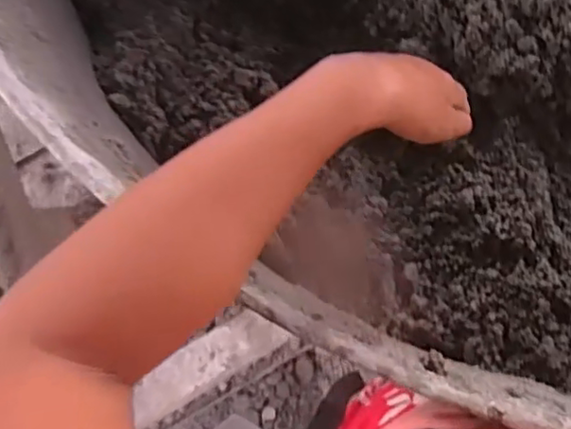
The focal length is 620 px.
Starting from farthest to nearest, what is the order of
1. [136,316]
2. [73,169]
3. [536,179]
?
[536,179] → [73,169] → [136,316]

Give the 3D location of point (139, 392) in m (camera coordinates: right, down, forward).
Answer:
(-0.180, 0.226, 0.904)

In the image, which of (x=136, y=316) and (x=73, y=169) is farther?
(x=73, y=169)

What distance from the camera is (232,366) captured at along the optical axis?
890mm

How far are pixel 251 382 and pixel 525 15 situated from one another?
1.04 meters

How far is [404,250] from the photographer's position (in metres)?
0.58

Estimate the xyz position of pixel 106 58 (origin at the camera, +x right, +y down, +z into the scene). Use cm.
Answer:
(-18.0, -16.3, 67.2)

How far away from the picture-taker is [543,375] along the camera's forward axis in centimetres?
50.4

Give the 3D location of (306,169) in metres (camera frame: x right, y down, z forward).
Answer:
(0.013, -0.025, 0.354)

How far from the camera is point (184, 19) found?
2.203 feet

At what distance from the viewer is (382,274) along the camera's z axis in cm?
57.2

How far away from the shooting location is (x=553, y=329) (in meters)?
0.51

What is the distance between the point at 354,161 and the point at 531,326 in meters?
0.23

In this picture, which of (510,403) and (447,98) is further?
(447,98)

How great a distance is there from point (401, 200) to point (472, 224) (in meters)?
0.08

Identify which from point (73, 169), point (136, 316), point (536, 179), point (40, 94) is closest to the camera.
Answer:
point (136, 316)

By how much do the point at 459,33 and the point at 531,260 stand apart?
0.734ft

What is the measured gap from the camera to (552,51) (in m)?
0.54

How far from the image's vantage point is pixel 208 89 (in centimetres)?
64.5

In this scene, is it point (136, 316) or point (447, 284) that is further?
point (447, 284)

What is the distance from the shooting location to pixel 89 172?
0.40 meters

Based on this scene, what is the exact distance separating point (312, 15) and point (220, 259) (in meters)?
0.37

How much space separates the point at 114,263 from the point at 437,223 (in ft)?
1.12
